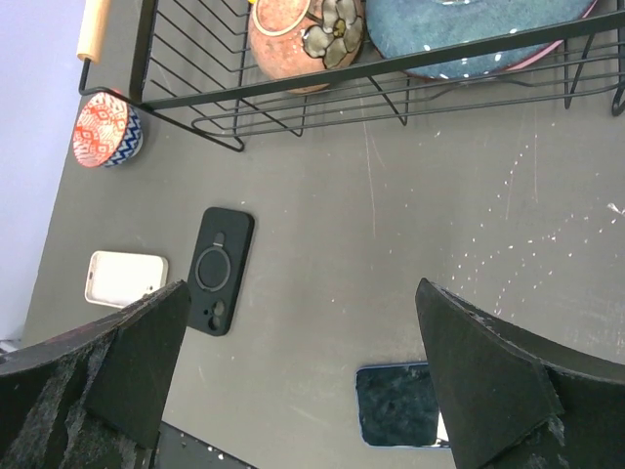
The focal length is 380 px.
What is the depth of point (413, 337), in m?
0.36
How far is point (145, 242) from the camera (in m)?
0.54
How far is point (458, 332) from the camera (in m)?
0.11
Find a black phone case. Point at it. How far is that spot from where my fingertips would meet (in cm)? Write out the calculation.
Where the fingertips would meet: pixel (302, 289), depth ≈ 14.9 cm
Black phone case: pixel (225, 238), depth ≈ 46.3 cm
Forward = object depth - fingertip depth = 46.3 - 14.9 = 31.4 cm
Right of the fingertips ≈ -10.2 cm
Down from the fingertips ≈ -1.9 cm
Distance = sqrt(forward^2 + right^2 + down^2) = sqrt(31.4^2 + (-10.2)^2 + (-1.9)^2) = 33.1 cm
